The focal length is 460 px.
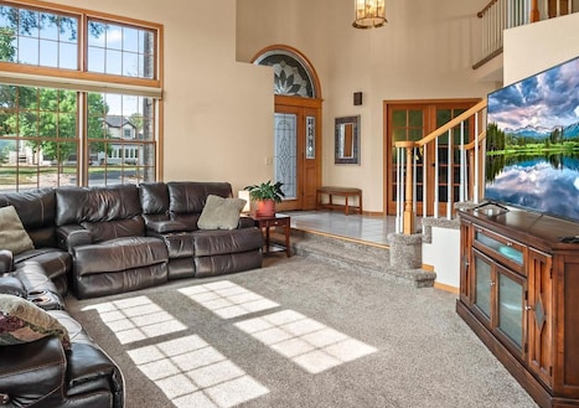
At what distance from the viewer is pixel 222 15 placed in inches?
261

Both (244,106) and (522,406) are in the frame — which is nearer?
(522,406)

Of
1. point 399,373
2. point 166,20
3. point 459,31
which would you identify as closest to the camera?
point 399,373

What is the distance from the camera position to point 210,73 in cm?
652

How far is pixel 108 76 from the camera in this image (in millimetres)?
5598

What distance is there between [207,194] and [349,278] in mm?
2035

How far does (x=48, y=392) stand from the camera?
4.64ft

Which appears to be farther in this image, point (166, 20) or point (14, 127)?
point (166, 20)

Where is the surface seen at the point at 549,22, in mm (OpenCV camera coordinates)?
(2031, -1419, 3884)

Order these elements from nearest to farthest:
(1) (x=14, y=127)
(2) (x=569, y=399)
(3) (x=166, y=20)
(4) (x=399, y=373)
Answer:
1. (2) (x=569, y=399)
2. (4) (x=399, y=373)
3. (1) (x=14, y=127)
4. (3) (x=166, y=20)

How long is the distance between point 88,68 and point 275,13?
3888 millimetres

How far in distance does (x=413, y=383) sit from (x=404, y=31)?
22.5ft

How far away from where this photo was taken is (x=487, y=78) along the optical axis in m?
7.44

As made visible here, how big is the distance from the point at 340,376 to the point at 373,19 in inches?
152

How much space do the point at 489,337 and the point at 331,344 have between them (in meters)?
0.98

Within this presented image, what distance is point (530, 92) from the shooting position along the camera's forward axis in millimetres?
3000

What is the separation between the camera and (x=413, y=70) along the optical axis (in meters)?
8.07

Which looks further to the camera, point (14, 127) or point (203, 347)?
point (14, 127)

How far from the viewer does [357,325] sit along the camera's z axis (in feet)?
11.4

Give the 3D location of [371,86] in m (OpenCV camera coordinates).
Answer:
(1.39, -2.04, 8.24)

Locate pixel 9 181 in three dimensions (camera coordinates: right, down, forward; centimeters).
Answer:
(-318, -25, 497)

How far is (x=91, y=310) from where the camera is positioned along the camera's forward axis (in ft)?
12.1

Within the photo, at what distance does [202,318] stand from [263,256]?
241 centimetres
